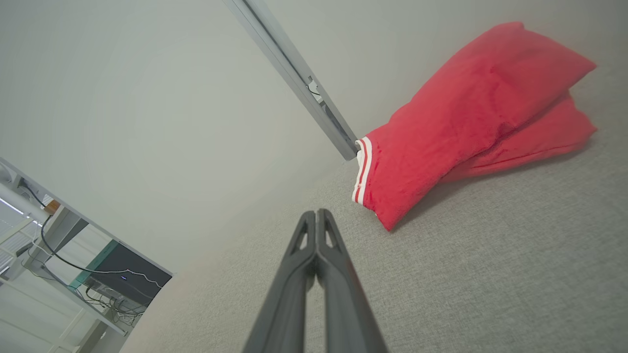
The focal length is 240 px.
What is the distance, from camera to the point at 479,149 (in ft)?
0.713

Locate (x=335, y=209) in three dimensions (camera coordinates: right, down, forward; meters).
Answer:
(0.030, 0.048, 0.337)

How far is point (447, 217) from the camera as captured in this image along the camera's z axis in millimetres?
221

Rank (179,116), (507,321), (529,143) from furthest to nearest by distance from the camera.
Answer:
1. (179,116)
2. (529,143)
3. (507,321)

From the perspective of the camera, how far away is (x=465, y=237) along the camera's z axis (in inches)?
7.81

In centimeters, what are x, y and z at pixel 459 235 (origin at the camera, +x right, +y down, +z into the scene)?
(12.3, 5.2, 20.3)

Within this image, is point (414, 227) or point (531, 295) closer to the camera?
point (531, 295)

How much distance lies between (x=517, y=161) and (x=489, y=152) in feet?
0.074

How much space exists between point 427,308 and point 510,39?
0.246 m

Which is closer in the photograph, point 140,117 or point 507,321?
point 507,321

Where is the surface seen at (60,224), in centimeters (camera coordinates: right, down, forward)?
(-108.3, 21.5, 98.3)

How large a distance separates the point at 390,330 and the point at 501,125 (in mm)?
195

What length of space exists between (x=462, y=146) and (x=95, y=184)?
1103mm

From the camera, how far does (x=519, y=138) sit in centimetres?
20.6

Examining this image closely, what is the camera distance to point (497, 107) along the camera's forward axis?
21.0 centimetres

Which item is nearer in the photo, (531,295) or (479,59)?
(531,295)

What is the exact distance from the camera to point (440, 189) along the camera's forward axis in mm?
246

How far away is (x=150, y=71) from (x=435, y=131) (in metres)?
0.711

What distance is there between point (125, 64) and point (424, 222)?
785 mm

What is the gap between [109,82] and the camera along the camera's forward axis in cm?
64.0

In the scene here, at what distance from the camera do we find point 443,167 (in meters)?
0.222

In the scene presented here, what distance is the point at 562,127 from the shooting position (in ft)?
0.627

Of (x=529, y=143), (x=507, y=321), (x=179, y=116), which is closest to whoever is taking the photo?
(x=507, y=321)
